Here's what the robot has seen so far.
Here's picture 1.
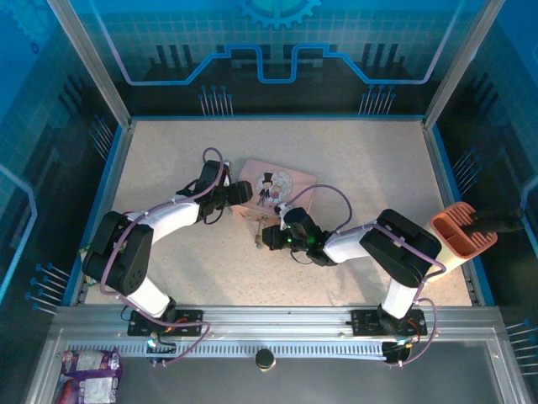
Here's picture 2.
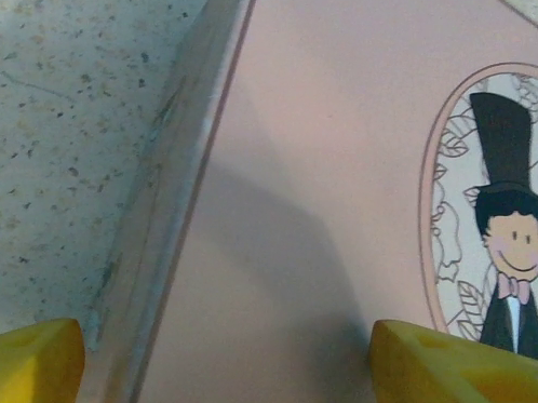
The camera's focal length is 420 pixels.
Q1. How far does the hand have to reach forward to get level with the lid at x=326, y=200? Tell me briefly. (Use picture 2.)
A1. Approximately 0.02 m.

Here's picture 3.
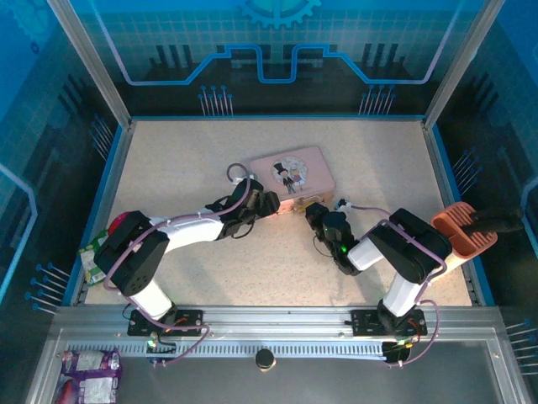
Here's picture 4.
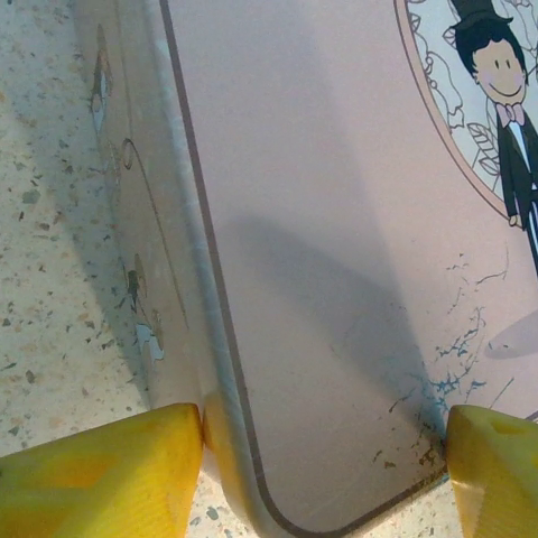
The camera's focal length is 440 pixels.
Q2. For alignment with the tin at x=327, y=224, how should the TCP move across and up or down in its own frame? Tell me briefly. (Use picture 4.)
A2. 0.00 m to the right and 0.04 m up.

